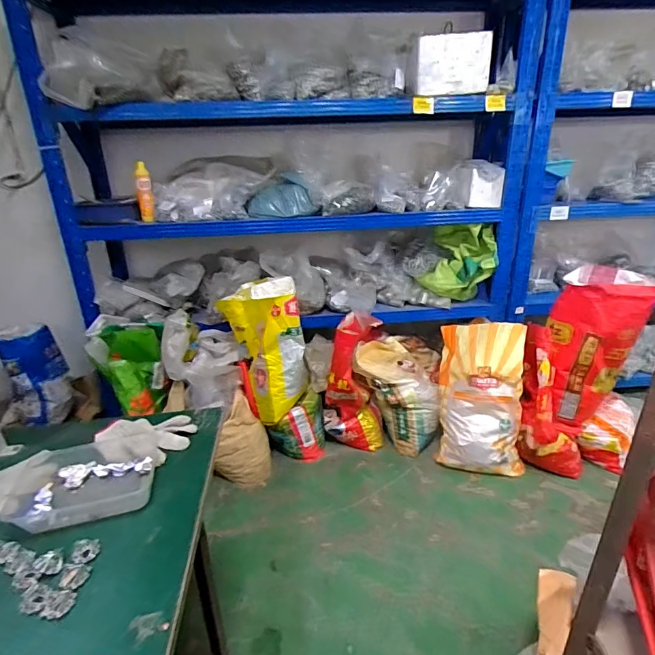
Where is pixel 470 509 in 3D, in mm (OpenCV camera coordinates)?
(548, 700, 1593)

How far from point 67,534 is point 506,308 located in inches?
75.76

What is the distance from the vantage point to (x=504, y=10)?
1.786 meters

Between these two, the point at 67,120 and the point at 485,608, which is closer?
the point at 485,608

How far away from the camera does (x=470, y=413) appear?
1.741 metres

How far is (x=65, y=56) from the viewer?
1415 mm

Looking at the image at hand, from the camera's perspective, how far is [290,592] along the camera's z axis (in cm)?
136.7

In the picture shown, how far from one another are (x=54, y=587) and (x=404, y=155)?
201.3 centimetres

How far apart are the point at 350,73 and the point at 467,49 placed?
45.1cm

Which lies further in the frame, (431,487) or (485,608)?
(431,487)

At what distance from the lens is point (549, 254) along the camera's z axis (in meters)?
2.218

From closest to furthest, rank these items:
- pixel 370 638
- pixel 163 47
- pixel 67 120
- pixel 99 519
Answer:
pixel 99 519, pixel 370 638, pixel 163 47, pixel 67 120

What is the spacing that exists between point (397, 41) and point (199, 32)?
774 millimetres

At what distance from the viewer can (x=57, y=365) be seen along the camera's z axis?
2.056 meters

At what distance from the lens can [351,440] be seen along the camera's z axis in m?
1.914

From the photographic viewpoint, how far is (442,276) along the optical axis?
2.008 meters

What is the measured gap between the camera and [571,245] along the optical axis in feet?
7.157

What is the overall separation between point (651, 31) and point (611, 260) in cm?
104.6

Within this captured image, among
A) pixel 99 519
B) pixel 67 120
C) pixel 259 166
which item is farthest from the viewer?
pixel 259 166

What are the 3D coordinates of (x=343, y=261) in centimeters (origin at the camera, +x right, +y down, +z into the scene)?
(7.5, -31.2, 195.0)

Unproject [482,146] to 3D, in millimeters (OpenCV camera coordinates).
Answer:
(766, -897, 2050)

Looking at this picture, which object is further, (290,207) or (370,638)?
(290,207)

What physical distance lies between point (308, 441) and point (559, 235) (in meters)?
1.672
